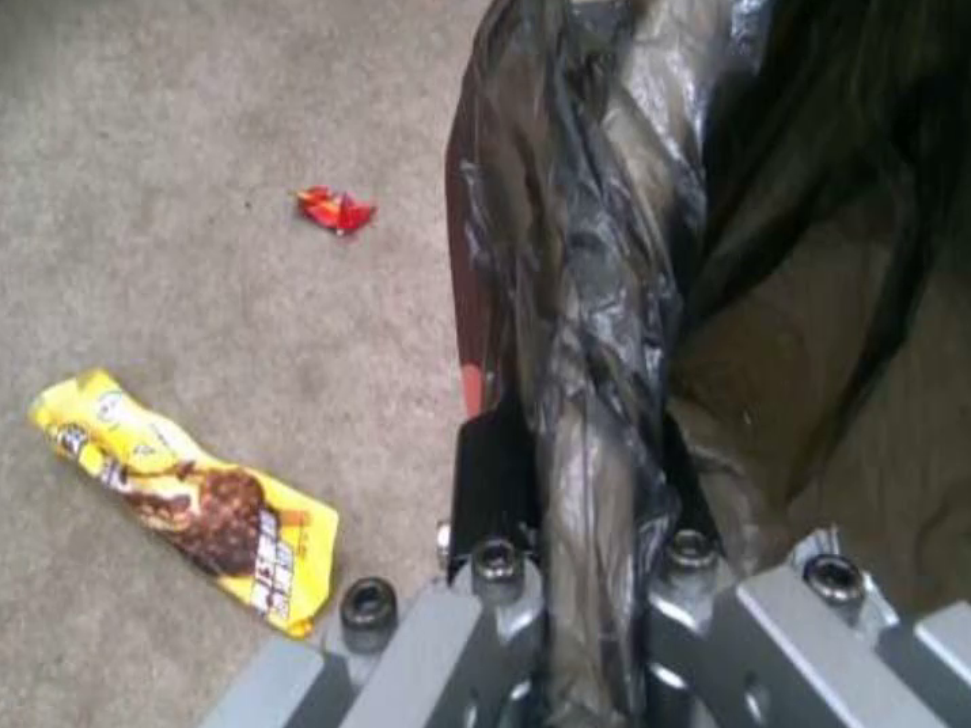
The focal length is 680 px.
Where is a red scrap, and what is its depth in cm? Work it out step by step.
Pixel: (336, 209)
Opposite edges: (298, 195), (365, 224)
Span in the image = sqrt((365 - 298)^2 + (224 - 195)^2) = 73 px
True span: about 6.4 cm
Depth = focal length * true span / span in the image = 680 * 6.4 / 73 = 59.6 cm
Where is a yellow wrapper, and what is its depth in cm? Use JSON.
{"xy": [189, 499], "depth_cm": 43.7}
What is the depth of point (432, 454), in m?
0.526
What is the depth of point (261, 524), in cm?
43.9
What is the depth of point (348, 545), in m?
0.468
